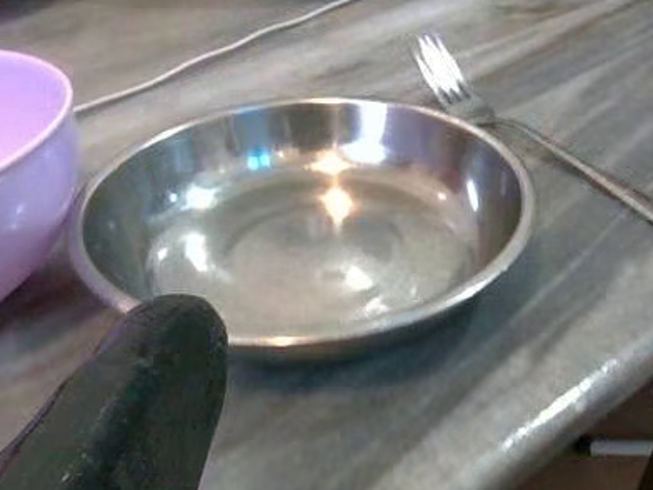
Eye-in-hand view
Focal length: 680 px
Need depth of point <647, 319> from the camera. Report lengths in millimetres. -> Seen from the camera, point <647, 319> lies at a depth of 226 millimetres.
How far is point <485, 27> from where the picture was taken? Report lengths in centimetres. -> The range from the camera to point <485, 27> is 48.3 centimetres.
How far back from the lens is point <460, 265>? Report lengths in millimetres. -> The range from the camera to point <460, 265> is 248 millimetres.
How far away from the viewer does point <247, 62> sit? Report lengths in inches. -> The camera sees point <247, 62> at a depth of 17.6 inches.
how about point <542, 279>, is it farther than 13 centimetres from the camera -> yes
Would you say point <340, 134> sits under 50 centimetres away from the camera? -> yes
